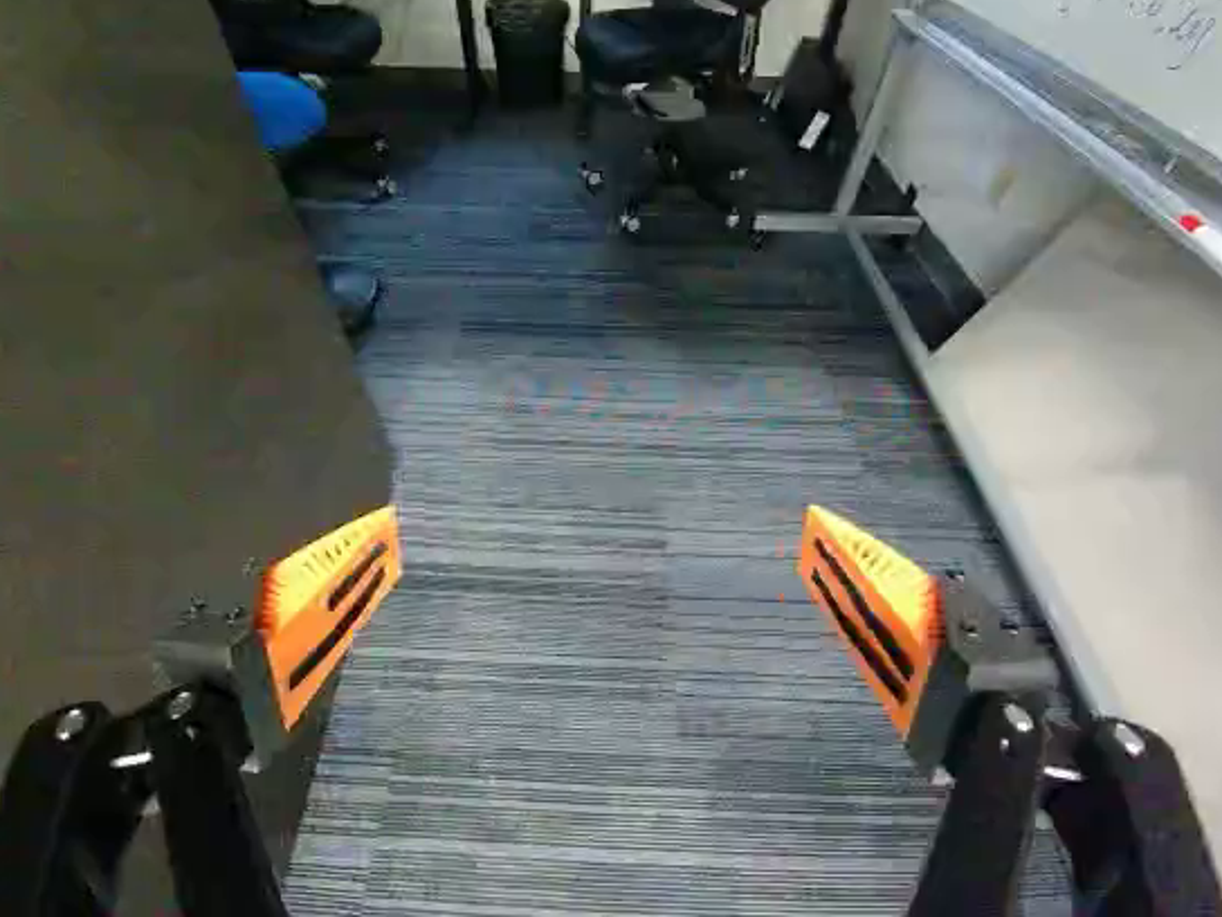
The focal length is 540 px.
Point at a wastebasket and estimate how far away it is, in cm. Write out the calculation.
Pixel: (526, 28)
Edge pixels: (495, 52), (562, 52)
Size in pixels = 562 - 495 = 67 px
Actual size: about 30.5 cm
Distance from the camera = focal length * actual size / size in pixels = 540 * 30.5 / 67 = 245.8 cm
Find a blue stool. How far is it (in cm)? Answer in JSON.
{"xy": [290, 117], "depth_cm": 109.7}
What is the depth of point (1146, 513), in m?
0.83
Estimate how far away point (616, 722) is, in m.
0.85
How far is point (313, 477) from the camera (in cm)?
81.6
